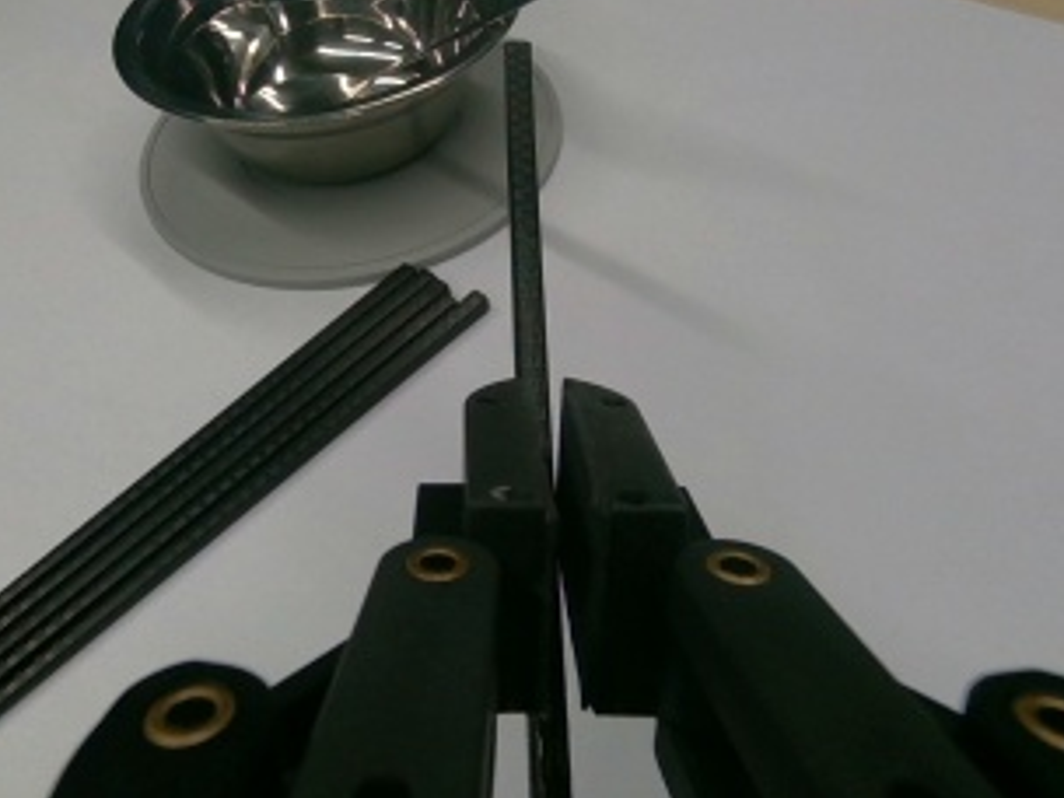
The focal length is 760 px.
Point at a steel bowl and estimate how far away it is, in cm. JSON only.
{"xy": [313, 54], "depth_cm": 29.9}
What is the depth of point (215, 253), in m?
0.254
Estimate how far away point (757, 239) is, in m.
0.245
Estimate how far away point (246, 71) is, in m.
0.289
